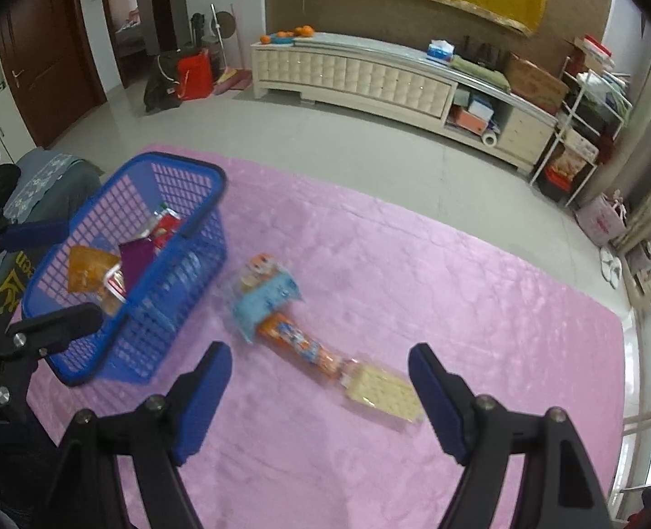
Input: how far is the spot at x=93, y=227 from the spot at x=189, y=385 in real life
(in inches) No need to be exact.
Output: approx 12 inches
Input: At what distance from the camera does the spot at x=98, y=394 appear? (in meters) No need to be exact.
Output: The spot at x=98, y=394 sits about 0.22 meters away.
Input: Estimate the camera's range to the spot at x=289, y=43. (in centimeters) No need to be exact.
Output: It's about 111 centimeters away.
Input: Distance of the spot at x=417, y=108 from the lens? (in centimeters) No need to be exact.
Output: Close to 119 centimeters.
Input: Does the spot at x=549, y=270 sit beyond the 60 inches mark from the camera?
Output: No
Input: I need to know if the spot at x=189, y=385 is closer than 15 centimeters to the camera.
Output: Yes
